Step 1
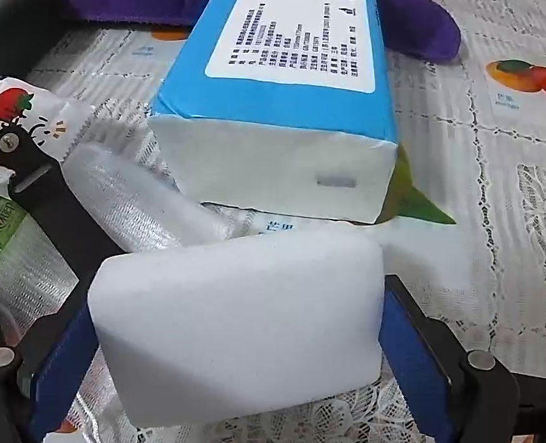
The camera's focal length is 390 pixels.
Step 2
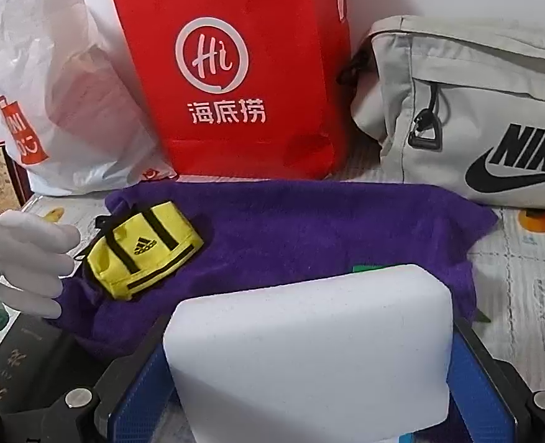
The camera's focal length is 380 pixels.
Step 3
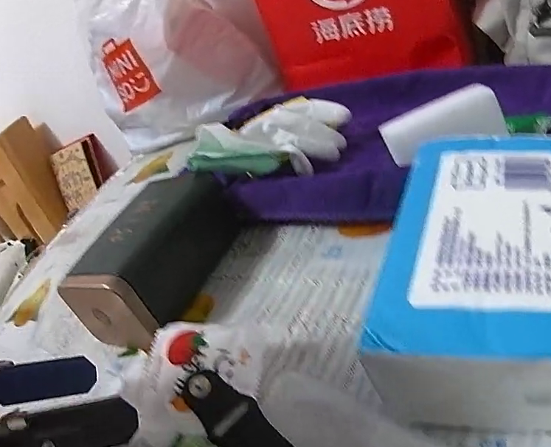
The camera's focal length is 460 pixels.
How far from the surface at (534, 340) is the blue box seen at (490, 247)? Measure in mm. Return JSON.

{"value_mm": 49}

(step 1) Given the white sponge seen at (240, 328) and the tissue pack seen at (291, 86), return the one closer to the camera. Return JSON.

{"value": "white sponge"}

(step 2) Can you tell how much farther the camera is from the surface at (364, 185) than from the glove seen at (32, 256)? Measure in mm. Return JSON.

{"value_mm": 133}

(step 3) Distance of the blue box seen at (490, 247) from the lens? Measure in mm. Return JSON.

{"value_mm": 167}

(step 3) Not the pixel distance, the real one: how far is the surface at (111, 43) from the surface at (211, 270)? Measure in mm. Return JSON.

{"value_mm": 388}

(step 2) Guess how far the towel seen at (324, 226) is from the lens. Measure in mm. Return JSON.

{"value_mm": 362}

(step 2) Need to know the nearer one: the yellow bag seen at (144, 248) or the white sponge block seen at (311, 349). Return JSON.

{"value": "white sponge block"}

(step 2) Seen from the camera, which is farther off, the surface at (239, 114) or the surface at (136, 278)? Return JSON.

{"value": "surface at (239, 114)"}

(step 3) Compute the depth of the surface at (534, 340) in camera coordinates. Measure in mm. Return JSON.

{"value_mm": 127}

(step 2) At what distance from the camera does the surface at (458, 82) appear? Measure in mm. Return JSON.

{"value_mm": 294}

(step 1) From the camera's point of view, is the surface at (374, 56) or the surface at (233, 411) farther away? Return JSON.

{"value": "surface at (374, 56)"}

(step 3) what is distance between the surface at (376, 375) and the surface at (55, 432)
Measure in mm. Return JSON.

{"value_mm": 121}

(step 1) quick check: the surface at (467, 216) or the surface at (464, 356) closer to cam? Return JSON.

{"value": "surface at (464, 356)"}

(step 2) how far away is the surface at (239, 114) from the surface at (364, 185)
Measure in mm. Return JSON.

{"value_mm": 154}

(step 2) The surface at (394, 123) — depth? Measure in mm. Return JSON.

{"value_mm": 363}

